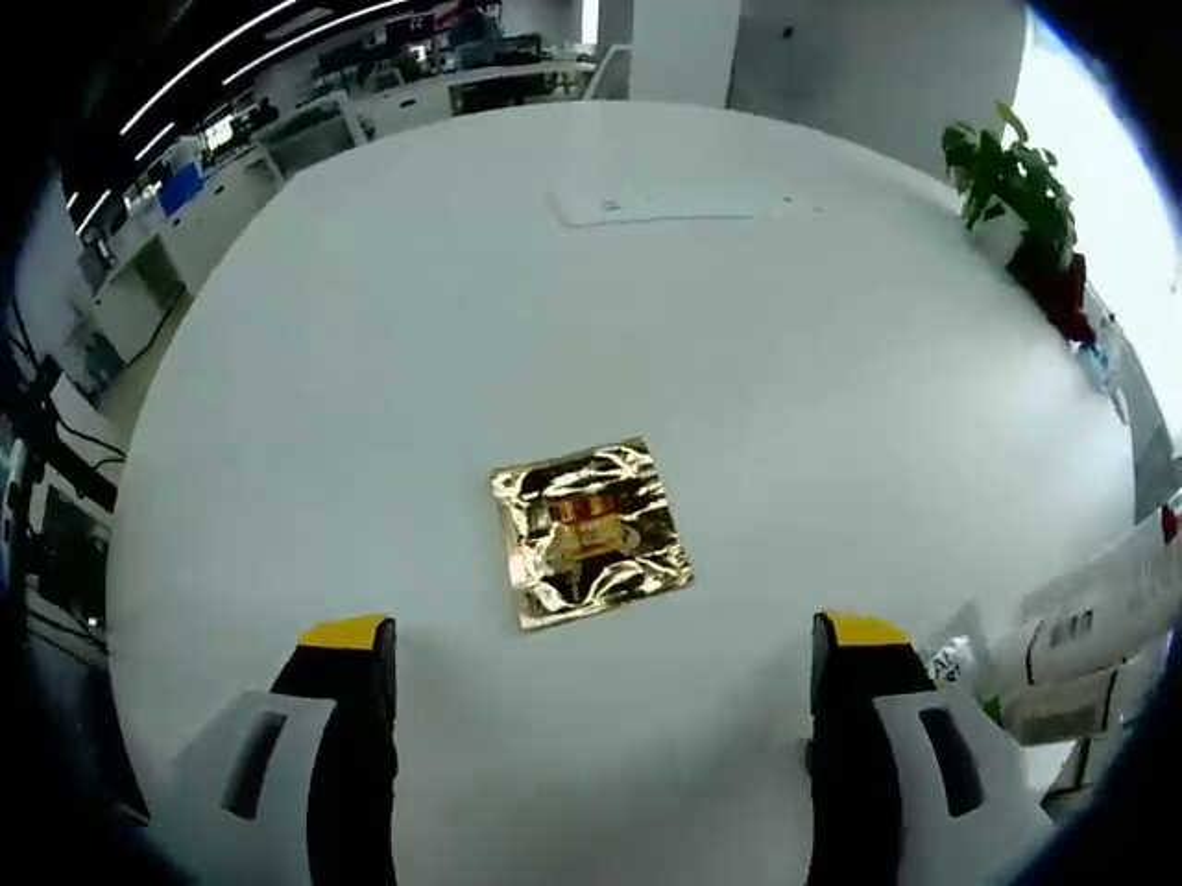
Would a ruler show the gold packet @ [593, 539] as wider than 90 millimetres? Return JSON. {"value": false}
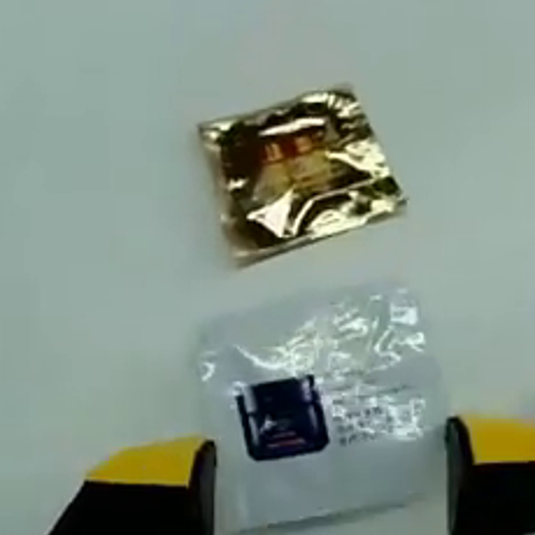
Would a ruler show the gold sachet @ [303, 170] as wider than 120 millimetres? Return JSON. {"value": false}
